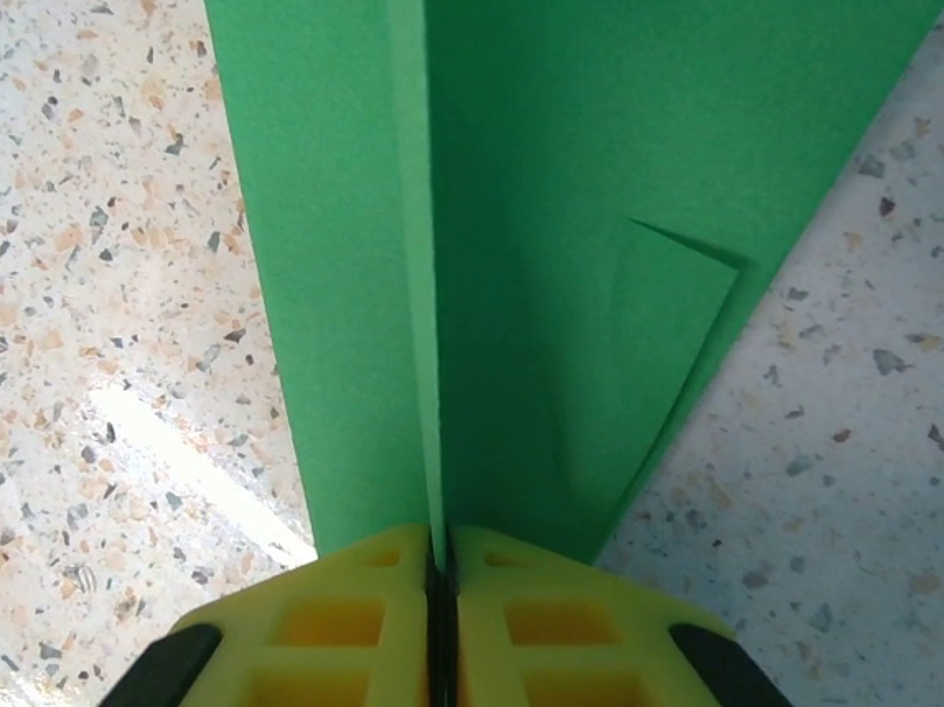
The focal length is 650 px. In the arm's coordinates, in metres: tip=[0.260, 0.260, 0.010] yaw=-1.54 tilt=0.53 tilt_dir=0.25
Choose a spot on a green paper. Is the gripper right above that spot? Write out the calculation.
Green paper: pixel (562, 163)
Spot straight below the gripper: (444, 552)
Gap right in the image: about 0.019 m
Gap up in the image: about 0.054 m
Image right, in the arm's axes = (cos(yaw), sin(yaw)) = (cos(-1.54), sin(-1.54)) = (0.031, -1.000)
Image up, in the arm's axes = (-sin(yaw), cos(yaw)) = (1.000, 0.031)
Move = gap right * image right + gap up * image up = 0.019 * (0.031, -1.000) + 0.054 * (1.000, 0.031) = (0.055, -0.017) m
New position = tip + move = (0.260, 0.260) + (0.055, -0.017) = (0.315, 0.243) m
Distance to move = sqrt(0.055^2 + (-0.017)^2) = 0.058 m
Lined up (within 0.02 m)? 0.058 >= 0.02, so no
